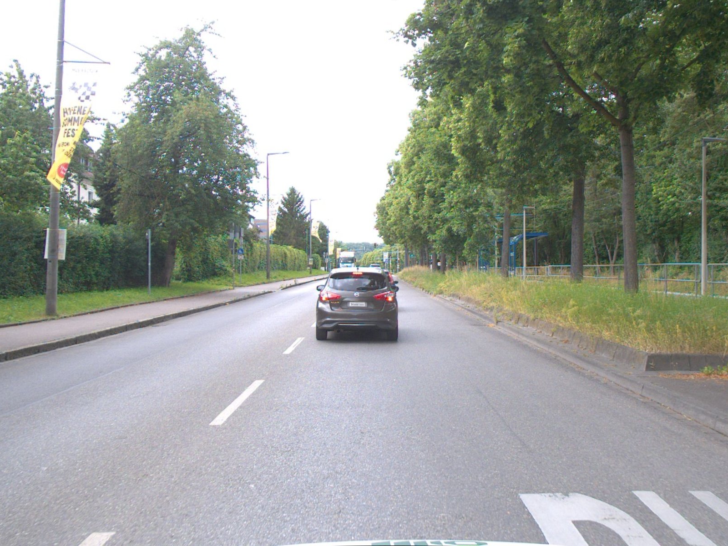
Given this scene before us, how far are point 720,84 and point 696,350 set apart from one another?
5.47 m

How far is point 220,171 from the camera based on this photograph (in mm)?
37121

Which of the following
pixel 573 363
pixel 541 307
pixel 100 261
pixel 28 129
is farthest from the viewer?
pixel 100 261

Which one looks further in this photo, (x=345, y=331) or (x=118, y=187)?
(x=118, y=187)

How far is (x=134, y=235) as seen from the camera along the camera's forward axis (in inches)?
1468

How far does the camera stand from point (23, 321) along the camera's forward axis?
19478 millimetres

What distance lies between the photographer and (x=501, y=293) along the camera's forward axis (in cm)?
2296

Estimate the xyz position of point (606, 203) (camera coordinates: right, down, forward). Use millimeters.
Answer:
(19940, -5469, 59675)

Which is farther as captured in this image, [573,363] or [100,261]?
[100,261]

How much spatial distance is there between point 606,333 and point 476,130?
43.6 ft

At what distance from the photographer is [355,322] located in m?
15.0

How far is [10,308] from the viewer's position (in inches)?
885

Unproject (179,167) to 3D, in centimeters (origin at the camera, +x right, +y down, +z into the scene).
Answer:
(-904, -494, 3647)

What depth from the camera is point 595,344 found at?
42.0 ft

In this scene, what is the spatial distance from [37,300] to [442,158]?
52.3 ft

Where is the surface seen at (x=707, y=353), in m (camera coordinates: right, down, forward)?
(5.02, 1.12, 10.56)

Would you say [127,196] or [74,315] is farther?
[127,196]

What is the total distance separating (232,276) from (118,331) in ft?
120

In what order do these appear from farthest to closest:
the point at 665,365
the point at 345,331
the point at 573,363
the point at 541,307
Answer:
the point at 541,307
the point at 345,331
the point at 573,363
the point at 665,365

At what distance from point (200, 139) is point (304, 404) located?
30.4 metres

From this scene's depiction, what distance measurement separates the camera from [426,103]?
17.0m

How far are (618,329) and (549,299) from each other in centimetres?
506

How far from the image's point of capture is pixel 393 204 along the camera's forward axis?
75902 millimetres
